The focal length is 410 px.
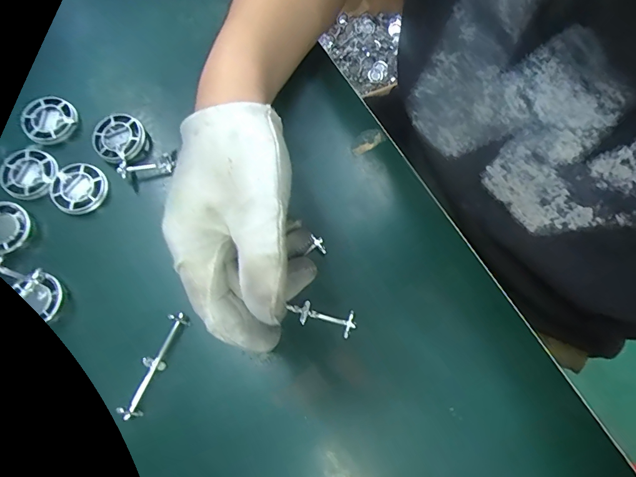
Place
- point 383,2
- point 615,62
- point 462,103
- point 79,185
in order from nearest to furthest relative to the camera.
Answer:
point 615,62, point 79,185, point 462,103, point 383,2

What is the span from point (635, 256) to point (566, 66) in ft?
0.458

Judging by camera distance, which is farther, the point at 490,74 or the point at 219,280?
the point at 490,74

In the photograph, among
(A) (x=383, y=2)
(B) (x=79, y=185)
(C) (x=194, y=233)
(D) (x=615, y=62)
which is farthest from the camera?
(A) (x=383, y=2)

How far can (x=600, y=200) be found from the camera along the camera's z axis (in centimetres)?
29.1

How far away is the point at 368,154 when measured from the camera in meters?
0.324

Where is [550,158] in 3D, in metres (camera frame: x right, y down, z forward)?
(0.176, -0.060, 0.307)

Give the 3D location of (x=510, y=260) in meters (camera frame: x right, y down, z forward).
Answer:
(0.173, 0.020, 0.366)

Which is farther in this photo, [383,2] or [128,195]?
[383,2]

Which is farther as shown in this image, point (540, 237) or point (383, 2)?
point (383, 2)

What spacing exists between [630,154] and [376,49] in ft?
3.610

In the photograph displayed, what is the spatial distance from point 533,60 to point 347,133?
0.458ft

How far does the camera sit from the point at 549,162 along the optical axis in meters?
0.308

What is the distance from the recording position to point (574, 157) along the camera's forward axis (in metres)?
0.294

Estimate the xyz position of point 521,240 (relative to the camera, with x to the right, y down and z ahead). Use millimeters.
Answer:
(178, 2, 355)

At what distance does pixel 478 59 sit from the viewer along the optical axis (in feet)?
1.045

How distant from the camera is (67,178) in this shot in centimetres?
30.7

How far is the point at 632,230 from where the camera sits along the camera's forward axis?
27.2cm

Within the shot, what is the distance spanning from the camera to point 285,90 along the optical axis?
0.288 m

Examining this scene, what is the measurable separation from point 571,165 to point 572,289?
0.107m

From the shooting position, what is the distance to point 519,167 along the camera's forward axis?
327 mm

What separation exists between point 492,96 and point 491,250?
135mm

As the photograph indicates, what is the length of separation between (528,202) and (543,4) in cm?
14.9
